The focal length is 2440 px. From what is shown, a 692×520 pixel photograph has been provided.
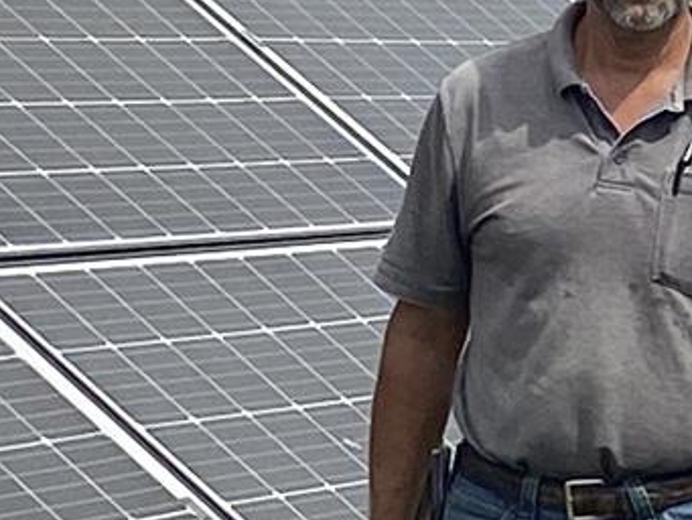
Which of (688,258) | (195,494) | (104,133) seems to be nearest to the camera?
(688,258)

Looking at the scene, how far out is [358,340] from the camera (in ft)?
20.1

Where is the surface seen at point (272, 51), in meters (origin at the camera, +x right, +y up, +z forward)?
(-0.22, 0.63, 7.38)

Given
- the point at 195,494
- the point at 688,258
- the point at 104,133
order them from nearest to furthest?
the point at 688,258, the point at 195,494, the point at 104,133

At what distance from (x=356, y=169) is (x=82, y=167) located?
875mm

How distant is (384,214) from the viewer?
668 cm

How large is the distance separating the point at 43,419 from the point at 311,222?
134 centimetres

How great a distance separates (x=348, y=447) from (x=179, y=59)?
1707 millimetres

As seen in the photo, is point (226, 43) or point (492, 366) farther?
point (226, 43)

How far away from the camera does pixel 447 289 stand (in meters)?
4.15

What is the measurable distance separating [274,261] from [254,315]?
28 centimetres

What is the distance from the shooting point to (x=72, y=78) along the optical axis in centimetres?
678

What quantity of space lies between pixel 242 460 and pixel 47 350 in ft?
1.68

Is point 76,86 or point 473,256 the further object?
point 76,86

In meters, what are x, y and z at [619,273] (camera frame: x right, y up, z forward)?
(0.44, -0.02, 3.91)

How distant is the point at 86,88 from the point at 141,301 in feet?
3.49

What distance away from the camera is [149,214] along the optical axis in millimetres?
6253

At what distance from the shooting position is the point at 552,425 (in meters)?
3.96

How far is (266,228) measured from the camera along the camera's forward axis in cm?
641

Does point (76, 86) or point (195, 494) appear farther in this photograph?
point (76, 86)

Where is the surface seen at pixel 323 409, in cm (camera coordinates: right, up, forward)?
(-5, -36, 586)

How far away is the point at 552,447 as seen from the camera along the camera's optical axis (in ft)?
13.0

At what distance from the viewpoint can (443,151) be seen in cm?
406
